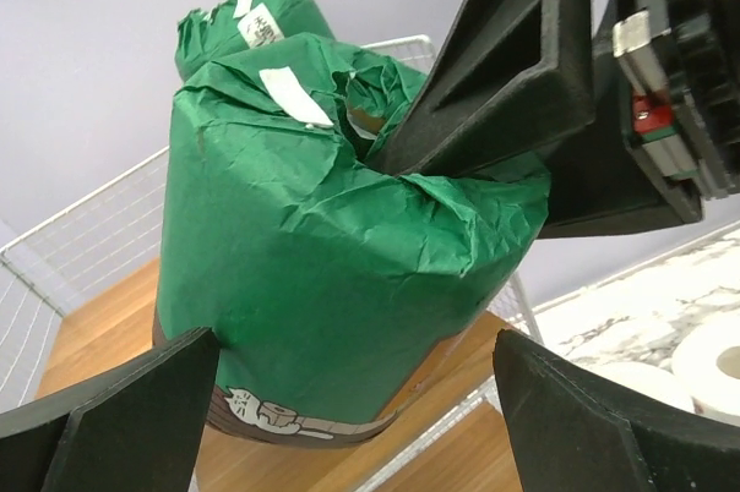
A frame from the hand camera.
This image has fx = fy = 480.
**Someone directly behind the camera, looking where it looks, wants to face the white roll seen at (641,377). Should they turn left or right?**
right

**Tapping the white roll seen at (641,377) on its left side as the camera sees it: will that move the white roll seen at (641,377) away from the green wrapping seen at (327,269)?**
yes

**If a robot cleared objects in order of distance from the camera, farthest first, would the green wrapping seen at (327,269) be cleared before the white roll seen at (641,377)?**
no

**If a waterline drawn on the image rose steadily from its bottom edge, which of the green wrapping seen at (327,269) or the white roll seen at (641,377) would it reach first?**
the white roll

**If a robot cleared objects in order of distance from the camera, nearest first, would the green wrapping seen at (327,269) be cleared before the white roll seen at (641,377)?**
yes

